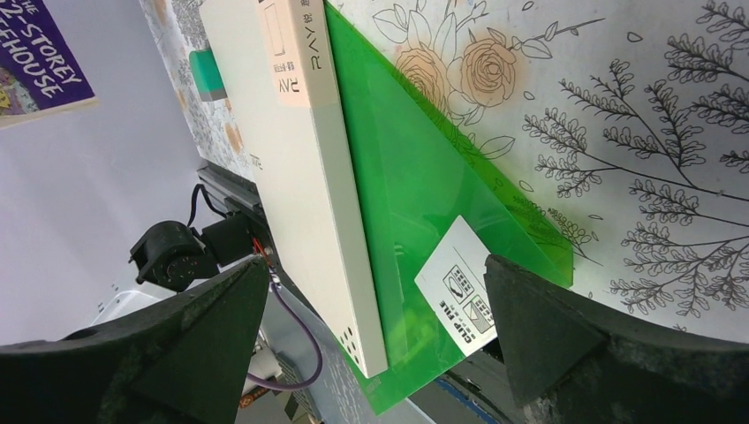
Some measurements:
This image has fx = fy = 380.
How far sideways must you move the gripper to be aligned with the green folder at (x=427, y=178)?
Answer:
Just about 26 mm right.
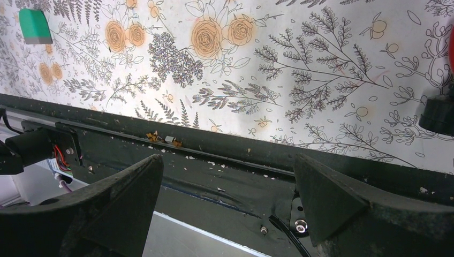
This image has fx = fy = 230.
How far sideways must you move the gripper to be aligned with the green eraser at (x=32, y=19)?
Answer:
Just about 308 mm left.
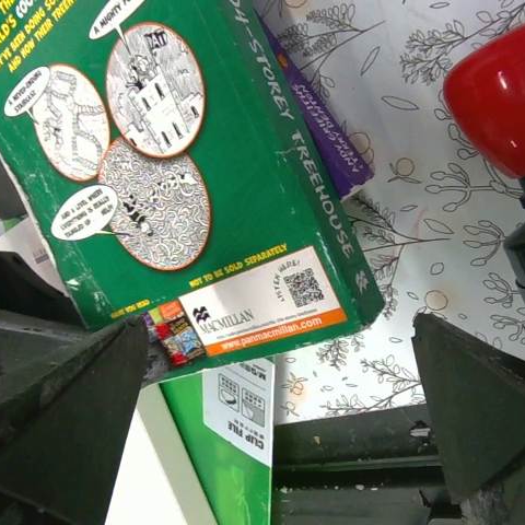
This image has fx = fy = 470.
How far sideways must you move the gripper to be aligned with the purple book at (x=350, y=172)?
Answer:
Just about 25 mm right.
